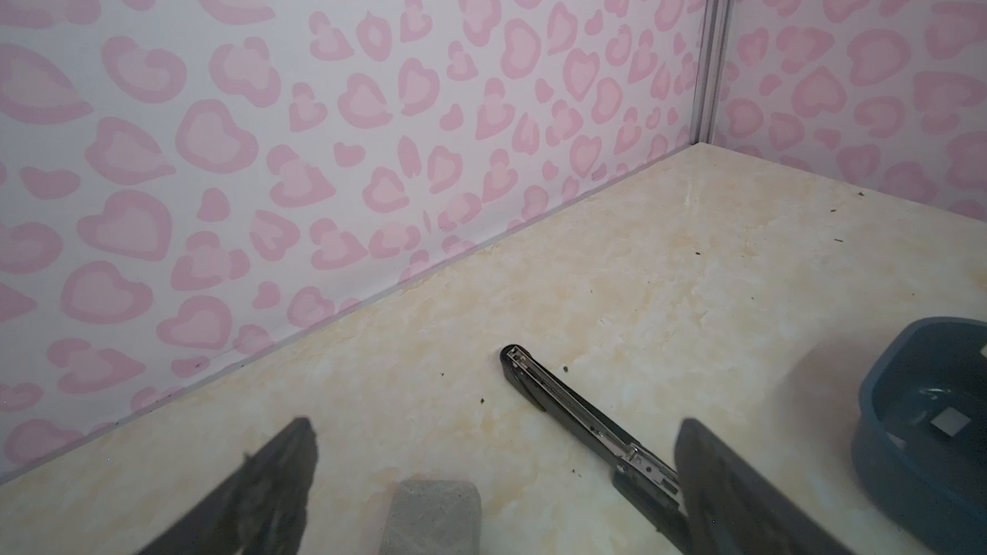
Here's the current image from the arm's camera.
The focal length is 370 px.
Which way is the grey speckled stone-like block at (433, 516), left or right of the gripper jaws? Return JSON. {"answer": "left"}
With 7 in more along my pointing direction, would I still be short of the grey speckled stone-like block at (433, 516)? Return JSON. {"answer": false}
